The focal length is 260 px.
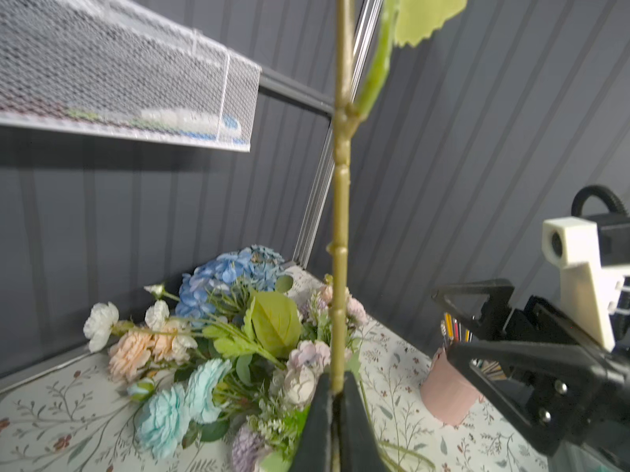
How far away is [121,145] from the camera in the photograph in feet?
1.298

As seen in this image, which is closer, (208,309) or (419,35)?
(419,35)

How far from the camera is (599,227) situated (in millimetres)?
165

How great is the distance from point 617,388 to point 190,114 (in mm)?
452

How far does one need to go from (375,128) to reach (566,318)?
1.925 feet

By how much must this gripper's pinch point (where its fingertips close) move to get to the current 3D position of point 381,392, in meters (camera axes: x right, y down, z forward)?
(0.127, 0.240, 0.422)

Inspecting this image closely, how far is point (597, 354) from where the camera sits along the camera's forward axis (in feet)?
0.513

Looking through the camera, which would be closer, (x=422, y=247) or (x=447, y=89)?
(x=447, y=89)

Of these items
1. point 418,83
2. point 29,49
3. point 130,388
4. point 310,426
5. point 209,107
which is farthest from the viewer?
point 418,83

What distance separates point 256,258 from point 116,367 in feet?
0.966

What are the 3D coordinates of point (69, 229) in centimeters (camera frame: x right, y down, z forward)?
(-33.6, -0.9, 39.3)

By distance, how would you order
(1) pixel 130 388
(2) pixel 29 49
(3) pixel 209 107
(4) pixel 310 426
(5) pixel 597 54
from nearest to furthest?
1. (4) pixel 310 426
2. (2) pixel 29 49
3. (3) pixel 209 107
4. (1) pixel 130 388
5. (5) pixel 597 54

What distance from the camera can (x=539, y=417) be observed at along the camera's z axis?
164 mm

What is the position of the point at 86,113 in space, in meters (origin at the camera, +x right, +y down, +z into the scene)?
(-0.214, -0.109, 0.267)

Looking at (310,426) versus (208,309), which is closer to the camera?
(310,426)

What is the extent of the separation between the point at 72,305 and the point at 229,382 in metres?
0.266

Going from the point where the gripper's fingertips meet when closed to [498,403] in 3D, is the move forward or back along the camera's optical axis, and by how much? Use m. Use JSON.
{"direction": "forward", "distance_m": 0.081}

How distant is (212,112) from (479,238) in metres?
0.582

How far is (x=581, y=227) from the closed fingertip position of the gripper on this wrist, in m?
0.202

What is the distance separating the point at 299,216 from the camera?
0.824 meters

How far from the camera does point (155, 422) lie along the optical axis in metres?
0.341

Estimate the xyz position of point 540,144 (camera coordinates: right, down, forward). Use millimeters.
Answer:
(449, -169, 491)

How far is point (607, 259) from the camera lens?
0.167m

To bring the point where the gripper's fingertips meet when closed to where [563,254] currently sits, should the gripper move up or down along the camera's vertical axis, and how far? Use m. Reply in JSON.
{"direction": "up", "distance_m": 0.038}

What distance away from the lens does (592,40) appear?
42.5 centimetres

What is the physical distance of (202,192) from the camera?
1.723 feet

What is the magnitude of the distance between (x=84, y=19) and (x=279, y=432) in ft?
1.459
